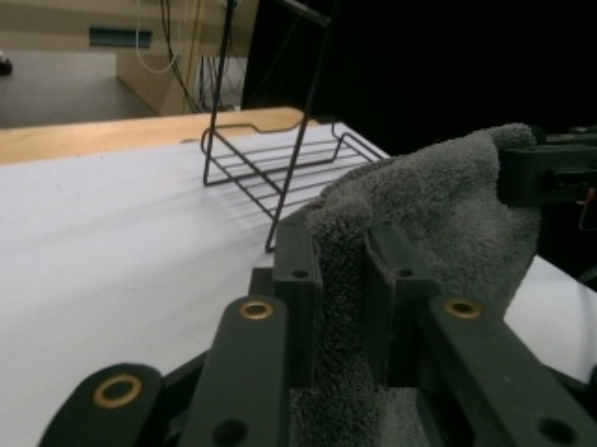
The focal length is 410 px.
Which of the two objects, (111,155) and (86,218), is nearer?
(86,218)

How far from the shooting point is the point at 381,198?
0.378 ft

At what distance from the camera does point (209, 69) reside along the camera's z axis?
5.565ft

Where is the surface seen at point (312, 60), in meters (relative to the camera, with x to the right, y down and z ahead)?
(0.049, -0.576, 1.426)

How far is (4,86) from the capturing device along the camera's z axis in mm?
1622

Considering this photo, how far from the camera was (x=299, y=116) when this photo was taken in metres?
0.667

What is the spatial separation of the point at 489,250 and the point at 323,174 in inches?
14.08

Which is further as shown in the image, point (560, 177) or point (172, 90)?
point (172, 90)

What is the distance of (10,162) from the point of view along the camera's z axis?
380 mm

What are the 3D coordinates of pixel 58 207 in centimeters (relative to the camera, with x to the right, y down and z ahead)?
(-19.5, -1.3, 32.5)

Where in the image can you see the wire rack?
[269,162]

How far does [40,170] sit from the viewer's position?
35.2 centimetres

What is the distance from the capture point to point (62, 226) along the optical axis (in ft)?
1.019

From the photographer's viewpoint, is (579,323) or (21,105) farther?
(21,105)

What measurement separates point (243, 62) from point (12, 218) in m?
1.658

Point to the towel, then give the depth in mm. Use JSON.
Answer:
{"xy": [418, 213], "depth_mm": 129}

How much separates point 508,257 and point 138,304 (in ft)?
0.748

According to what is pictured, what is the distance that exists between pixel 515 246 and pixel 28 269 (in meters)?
0.293

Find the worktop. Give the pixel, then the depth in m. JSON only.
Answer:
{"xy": [36, 252], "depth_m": 0.284}

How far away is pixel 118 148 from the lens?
45.0 cm
